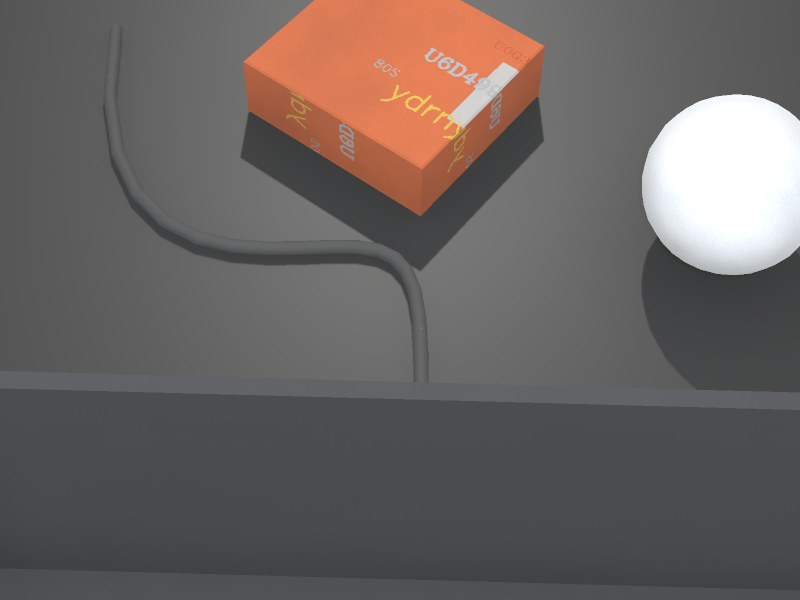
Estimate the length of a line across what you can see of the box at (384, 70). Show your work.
True span: about 9.5 cm
Edge pixels: (295, 16), (494, 138)
Apparent span = sqrt((494 - 295)^2 + (138 - 16)^2) = 233 px
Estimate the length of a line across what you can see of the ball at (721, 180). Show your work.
True span: about 6.4 cm
Edge pixels: (721, 96), (721, 273)
Apparent span = 273 - 96 = 177 px
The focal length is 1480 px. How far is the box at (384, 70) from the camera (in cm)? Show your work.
Depth = focal length * true span / apparent span = 1480 * 9.5 / 233 = 60.3 cm
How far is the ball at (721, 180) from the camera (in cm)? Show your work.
Depth = focal length * true span / apparent span = 1480 * 6.4 / 177 = 53.5 cm
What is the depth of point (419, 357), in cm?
53.9
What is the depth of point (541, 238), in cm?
57.7
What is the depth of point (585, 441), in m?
0.412
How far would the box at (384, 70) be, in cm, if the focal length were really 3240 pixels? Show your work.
Depth = focal length * true span / apparent span = 3240 * 9.5 / 233 = 132.1 cm
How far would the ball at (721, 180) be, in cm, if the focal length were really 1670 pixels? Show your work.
Depth = focal length * true span / apparent span = 1670 * 6.4 / 177 = 60.4 cm
